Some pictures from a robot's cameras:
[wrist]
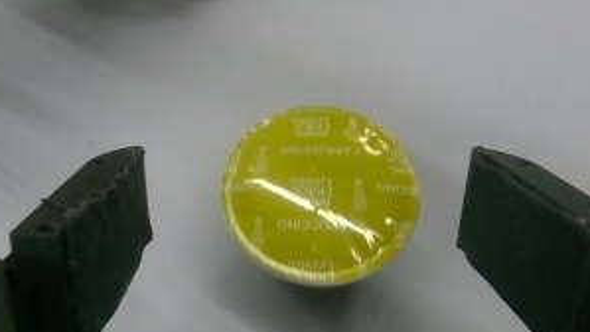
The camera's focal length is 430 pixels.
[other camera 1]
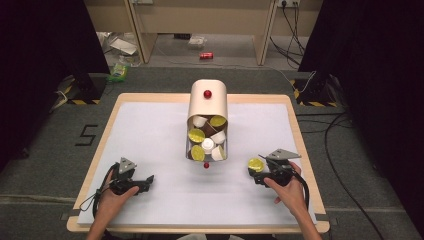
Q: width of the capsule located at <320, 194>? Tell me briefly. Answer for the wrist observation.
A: Probably around 5.7 cm.
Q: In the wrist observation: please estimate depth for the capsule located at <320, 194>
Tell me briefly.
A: Depth: 12.4 cm.
